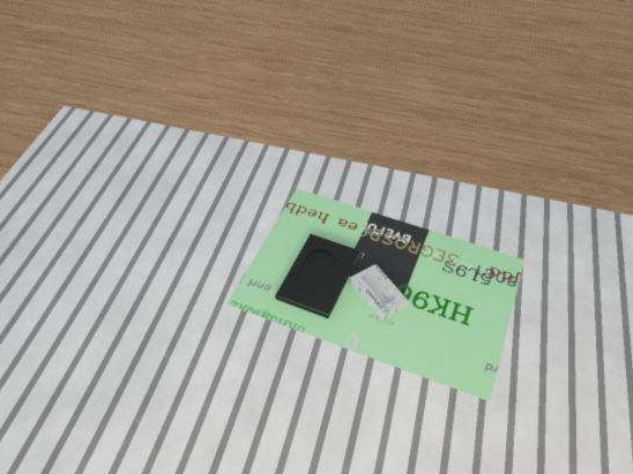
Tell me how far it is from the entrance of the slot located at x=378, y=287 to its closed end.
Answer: 0.5 cm
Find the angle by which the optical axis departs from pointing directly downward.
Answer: 40 degrees
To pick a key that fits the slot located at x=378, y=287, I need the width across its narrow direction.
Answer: 1.9 cm
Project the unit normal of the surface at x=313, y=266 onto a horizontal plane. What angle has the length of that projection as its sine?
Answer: 0 degrees
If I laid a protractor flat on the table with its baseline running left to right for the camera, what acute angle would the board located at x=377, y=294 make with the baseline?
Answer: 57 degrees
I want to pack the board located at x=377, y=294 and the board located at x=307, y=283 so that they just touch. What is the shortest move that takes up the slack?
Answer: 0.5 cm
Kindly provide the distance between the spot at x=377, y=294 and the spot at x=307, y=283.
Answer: 8.6 cm
